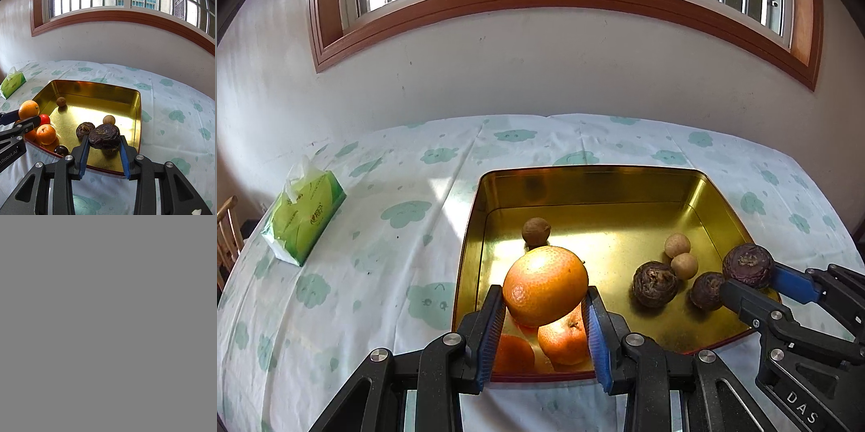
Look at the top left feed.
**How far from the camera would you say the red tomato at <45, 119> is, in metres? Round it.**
0.19

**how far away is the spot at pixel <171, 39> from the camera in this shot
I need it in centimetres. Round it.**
35

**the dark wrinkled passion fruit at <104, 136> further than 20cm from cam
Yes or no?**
No

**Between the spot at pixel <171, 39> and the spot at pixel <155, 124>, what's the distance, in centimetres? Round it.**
46

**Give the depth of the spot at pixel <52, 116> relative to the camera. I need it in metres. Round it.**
0.22

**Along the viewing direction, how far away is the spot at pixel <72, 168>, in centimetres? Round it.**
7

